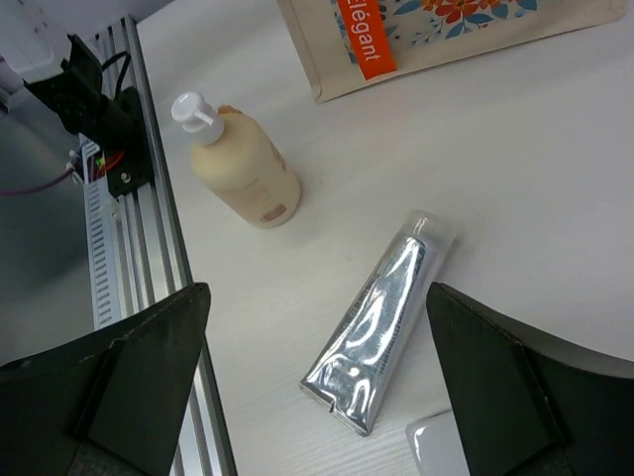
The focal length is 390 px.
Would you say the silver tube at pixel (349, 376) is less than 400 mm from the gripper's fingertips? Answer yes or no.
yes
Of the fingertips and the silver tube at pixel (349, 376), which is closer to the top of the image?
the fingertips
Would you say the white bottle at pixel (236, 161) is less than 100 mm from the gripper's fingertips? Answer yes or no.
no
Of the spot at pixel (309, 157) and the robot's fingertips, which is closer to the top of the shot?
the spot at pixel (309, 157)
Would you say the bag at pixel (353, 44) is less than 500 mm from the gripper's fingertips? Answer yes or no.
yes
